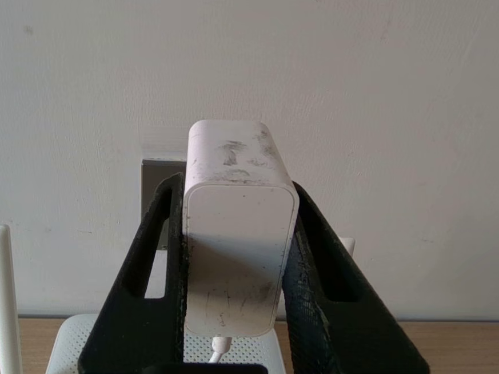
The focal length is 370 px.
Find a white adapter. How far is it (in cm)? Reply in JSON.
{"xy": [241, 198], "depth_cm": 9.0}
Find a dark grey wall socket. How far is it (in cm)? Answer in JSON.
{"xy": [158, 169], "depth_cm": 29.5}
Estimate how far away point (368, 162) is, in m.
0.32
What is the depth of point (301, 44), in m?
0.26
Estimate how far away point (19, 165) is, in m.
0.29
